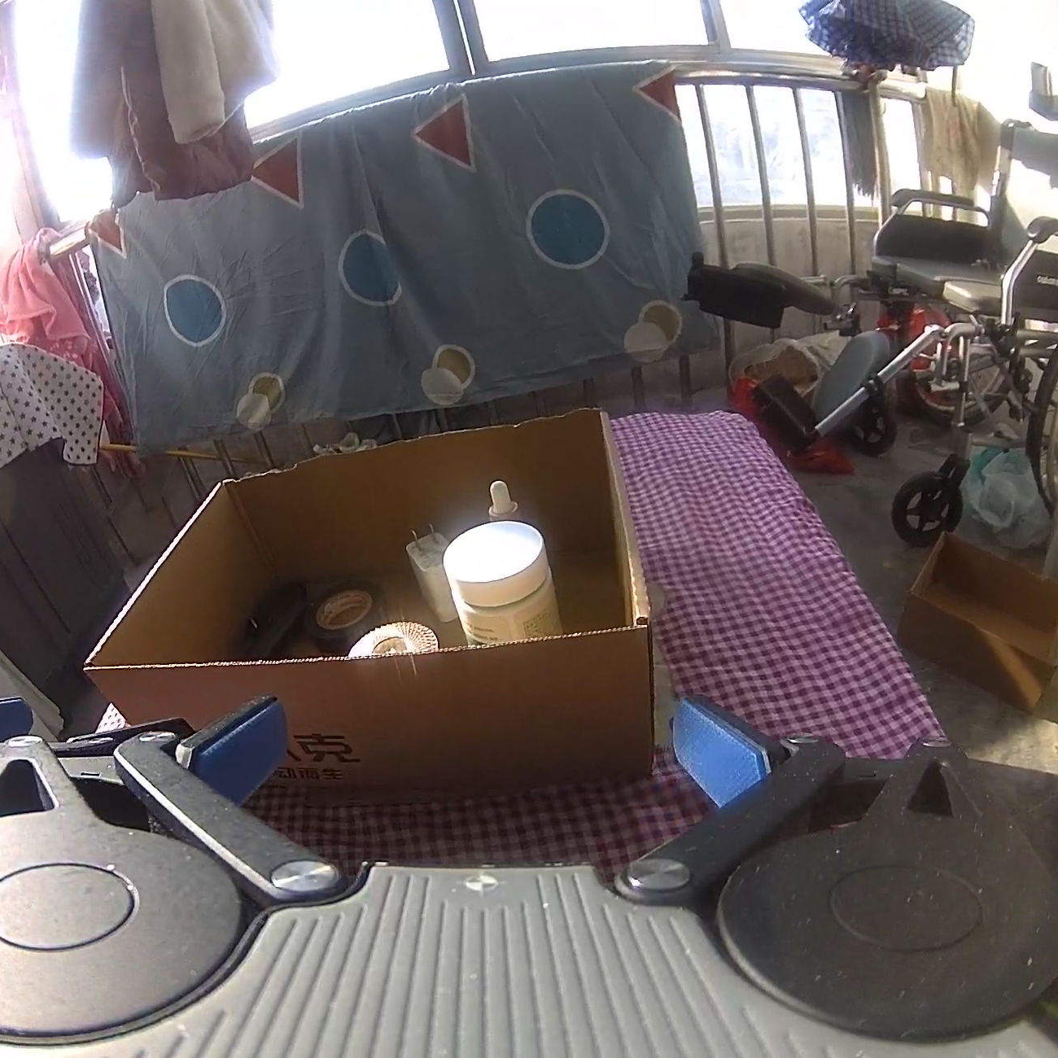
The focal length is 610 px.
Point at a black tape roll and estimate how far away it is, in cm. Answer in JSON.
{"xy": [344, 611], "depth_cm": 43.9}
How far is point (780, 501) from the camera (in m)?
0.44
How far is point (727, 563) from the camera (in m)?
0.41
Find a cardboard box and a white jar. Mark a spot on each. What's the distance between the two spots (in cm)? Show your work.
Cardboard box: at (561, 706), depth ≈ 25.6 cm
White jar: at (497, 567), depth ≈ 28.3 cm
Offset across the image ≈ 6.5 cm
Depth offset = 28.3 - 25.6 = 2.7 cm
Straight-line distance = √(offset across the image² + depth offset²) = √(6.5² + 2.7²) = 7.0 cm
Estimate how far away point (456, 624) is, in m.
0.42
